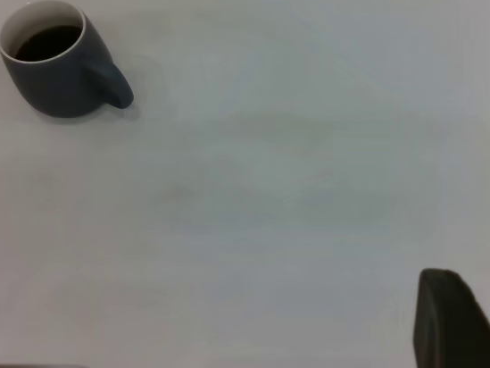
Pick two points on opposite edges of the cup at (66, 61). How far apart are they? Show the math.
Actual span ≈ 9.6 cm
Edge pixels: (18, 90), (102, 40)
Span in pixels = √((102 − 18)² + (90 − 40)²) = 98 px
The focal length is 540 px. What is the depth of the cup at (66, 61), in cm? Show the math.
Distance from the camera = focal length × actual span ÷ span in pixels = 540 × 9.6 ÷ 98 = 52.9 cm
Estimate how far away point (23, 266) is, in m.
0.489
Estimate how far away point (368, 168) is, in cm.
54.6
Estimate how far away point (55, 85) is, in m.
0.518
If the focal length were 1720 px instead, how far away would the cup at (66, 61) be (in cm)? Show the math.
Distance from the camera = focal length × actual span ÷ span in pixels = 1720 × 9.6 ÷ 98 = 168.5 cm
